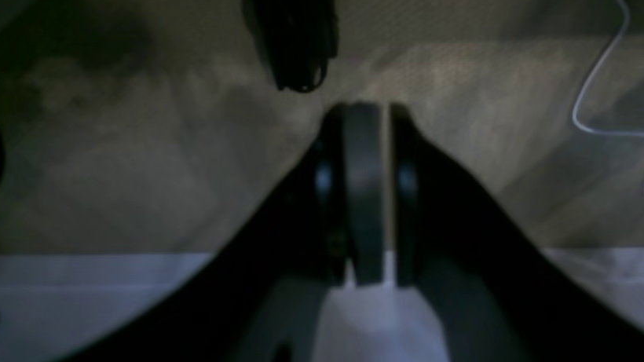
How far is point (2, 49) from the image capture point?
2.439 ft

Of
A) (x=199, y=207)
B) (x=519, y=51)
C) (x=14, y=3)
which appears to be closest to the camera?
(x=14, y=3)

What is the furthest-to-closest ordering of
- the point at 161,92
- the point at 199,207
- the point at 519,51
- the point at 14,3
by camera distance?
the point at 199,207, the point at 161,92, the point at 519,51, the point at 14,3

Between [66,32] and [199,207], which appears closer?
[66,32]

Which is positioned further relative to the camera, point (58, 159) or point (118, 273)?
point (118, 273)

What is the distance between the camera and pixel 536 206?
2.873 ft

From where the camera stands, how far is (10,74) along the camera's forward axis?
0.779 metres

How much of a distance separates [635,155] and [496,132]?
11.66 inches

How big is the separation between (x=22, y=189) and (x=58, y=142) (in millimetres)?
195

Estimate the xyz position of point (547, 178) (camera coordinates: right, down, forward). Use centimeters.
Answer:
(45.5, -0.4, 81.4)

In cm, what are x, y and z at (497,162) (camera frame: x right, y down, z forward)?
(34.0, -3.5, 79.3)

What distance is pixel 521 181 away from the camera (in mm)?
825

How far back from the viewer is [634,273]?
0.978m

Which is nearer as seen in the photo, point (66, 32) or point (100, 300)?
point (66, 32)

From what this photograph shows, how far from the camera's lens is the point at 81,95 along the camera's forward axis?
0.800 meters

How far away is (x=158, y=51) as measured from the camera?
2.365 ft

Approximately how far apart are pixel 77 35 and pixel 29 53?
9.7 centimetres

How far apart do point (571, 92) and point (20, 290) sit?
1.418 m

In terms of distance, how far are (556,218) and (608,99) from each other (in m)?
0.326

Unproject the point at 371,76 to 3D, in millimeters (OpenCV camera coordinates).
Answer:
(80, -166, 675)

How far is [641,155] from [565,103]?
22.9cm

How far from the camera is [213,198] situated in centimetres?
98.3

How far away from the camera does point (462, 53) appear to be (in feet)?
2.071
